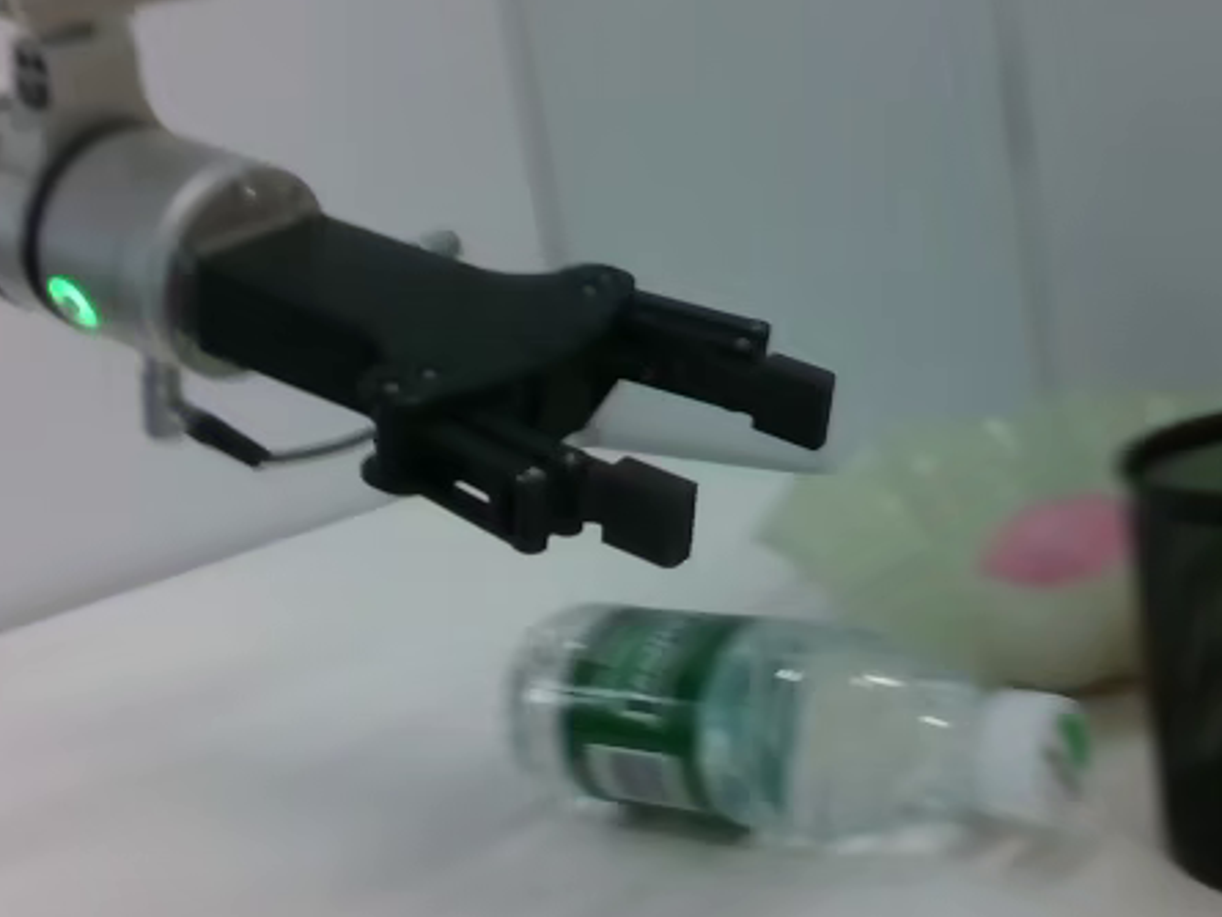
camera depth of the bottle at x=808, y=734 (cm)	43.9
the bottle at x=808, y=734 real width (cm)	5.8
